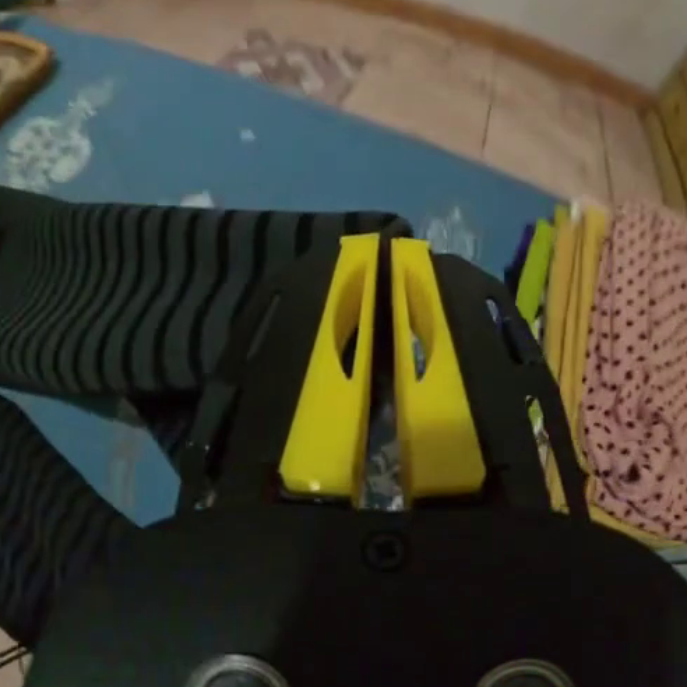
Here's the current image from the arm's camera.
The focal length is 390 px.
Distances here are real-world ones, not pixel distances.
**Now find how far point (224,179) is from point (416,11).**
That's roughly 1.92 m.

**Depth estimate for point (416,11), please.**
1.60 m, roughly.

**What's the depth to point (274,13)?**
The depth is 1.62 m.

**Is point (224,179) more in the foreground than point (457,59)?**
Yes.

